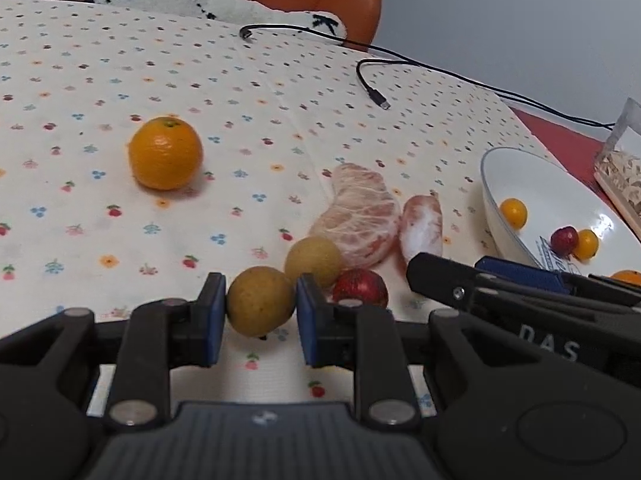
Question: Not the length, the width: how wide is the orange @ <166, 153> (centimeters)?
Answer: 3.9 cm

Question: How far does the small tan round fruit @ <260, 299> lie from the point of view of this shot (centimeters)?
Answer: 14.1 cm

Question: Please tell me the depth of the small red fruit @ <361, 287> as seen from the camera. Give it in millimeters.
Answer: 185 mm

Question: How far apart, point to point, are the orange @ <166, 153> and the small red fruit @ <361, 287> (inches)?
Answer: 4.4 in

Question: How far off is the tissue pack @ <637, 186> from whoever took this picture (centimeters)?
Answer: 41.6 cm

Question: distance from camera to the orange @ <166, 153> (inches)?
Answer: 8.4 in

